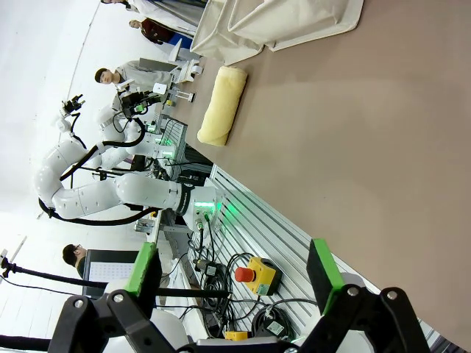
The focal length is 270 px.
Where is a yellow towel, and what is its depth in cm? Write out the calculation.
Position in the image: (231, 79)
Opposite edges: (210, 143), (235, 68)
Span in the image = sqrt((235 - 210)^2 + (143 - 68)^2) = 79 px
Real span: about 20.6 cm
Distance = focal length * real span / span in the image = 270 * 20.6 / 79 = 70.4 cm
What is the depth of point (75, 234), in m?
4.220
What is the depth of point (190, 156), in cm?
203.4
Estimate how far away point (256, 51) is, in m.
0.630
